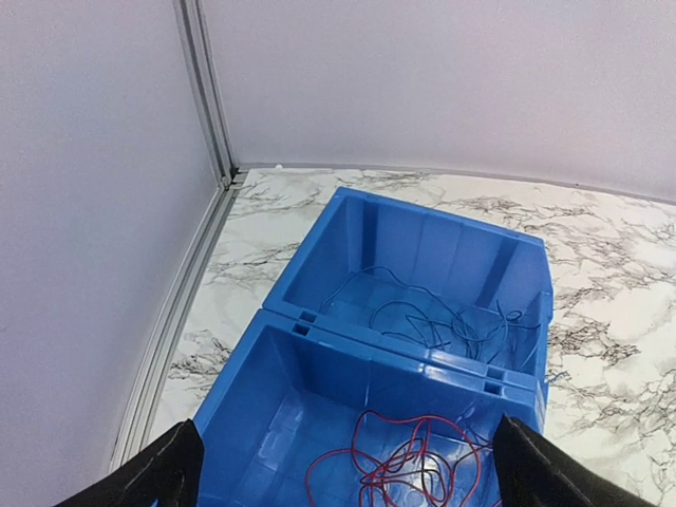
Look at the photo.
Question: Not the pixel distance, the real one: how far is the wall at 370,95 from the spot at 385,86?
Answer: The estimated distance from the spot at 385,86 to the wall at 370,95 is 0.027 metres.

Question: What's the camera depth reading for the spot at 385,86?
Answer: In camera coordinates, the spot at 385,86 has a depth of 0.478 metres.

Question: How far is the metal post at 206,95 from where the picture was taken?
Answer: The range from the camera to the metal post at 206,95 is 0.489 metres.

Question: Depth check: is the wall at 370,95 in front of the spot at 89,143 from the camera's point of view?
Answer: no

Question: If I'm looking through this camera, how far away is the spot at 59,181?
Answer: The spot at 59,181 is at a depth of 0.250 metres.

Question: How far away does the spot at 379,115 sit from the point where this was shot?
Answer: As far as I can tell, the spot at 379,115 is 0.516 metres from the camera.

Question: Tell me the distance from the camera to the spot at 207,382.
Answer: The spot at 207,382 is at a depth of 0.328 metres.

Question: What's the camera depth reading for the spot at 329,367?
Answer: Along the camera's viewing axis, the spot at 329,367 is 0.260 metres out.

